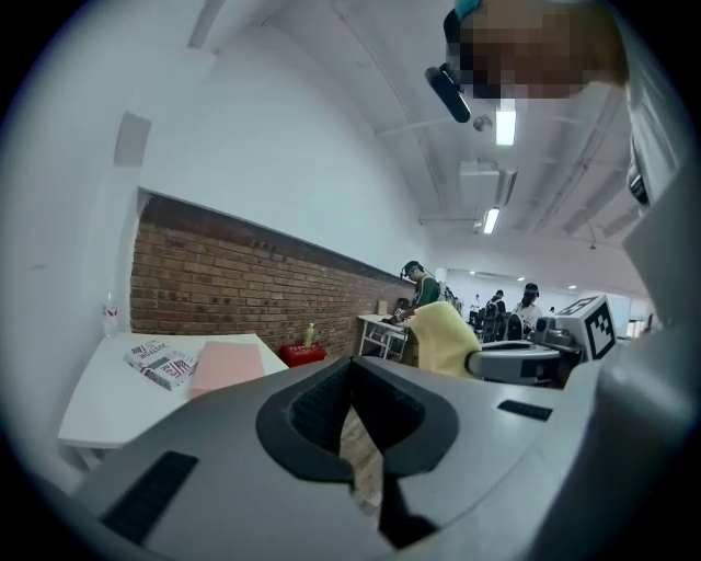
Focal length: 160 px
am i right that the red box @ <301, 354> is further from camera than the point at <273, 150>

Yes

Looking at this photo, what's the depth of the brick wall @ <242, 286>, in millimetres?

1000 millimetres

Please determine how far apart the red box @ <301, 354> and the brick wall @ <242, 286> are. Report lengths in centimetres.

69.2 centimetres

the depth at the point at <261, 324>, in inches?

44.5 inches

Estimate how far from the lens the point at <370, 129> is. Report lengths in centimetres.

161.2 centimetres

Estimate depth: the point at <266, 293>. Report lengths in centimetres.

114.7 centimetres

